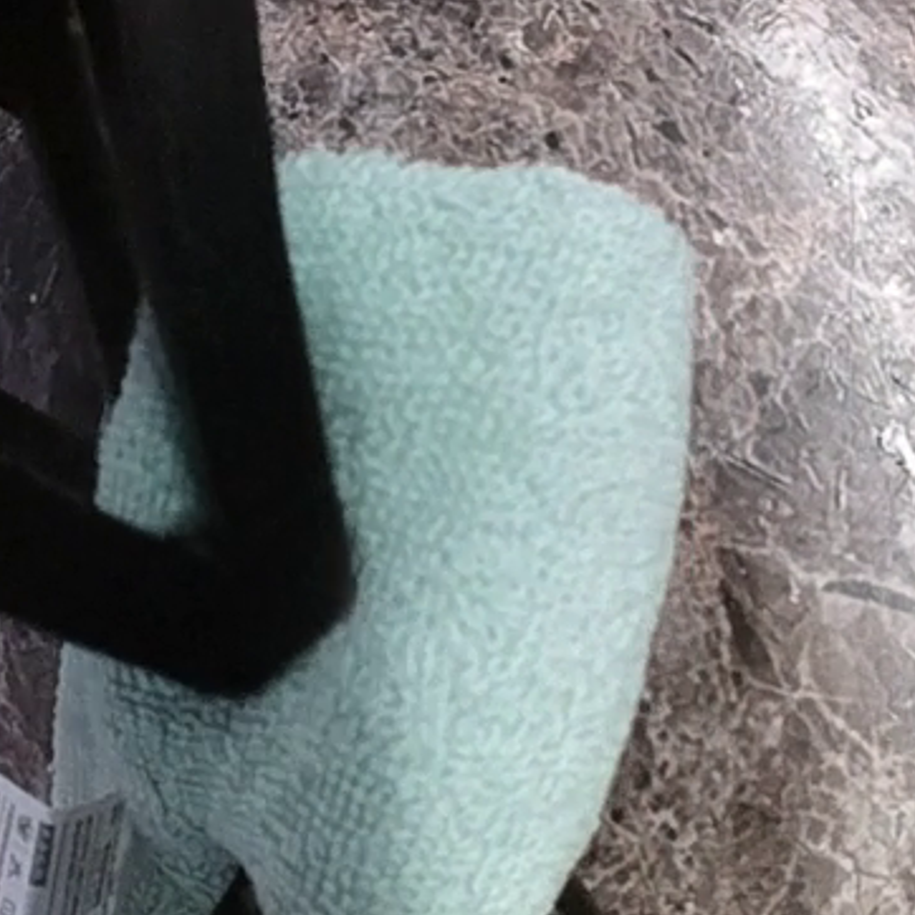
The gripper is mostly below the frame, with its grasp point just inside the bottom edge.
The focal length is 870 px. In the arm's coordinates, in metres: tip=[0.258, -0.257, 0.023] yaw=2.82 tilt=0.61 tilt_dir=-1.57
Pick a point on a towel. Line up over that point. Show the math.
Towel: pixel (410, 789)
Spot straight below the gripper: (406, 892)
Gap right in the image ≈ 0.007 m
Gap up in the image ≈ 0.020 m
Image right, in the arm's axes = (cos(yaw), sin(yaw)) = (cos(2.82), sin(2.82)) = (-0.949, 0.316)
Image up, in the arm's axes = (-sin(yaw), cos(yaw)) = (-0.316, -0.949)
Move = gap right × image right + gap up × image up = 0.007 × (-0.949, 0.316) + 0.020 × (-0.316, -0.949) = (-0.013, -0.017) m
Goal = tip + move = (0.258, -0.257) + (-0.013, -0.017) = (0.245, -0.274) m
Distance to move = √((-0.013)² + (-0.017)²) = 0.021 m
Lined up to begin with (within 0.02 m)? 0.021 ≥ 0.02, so no
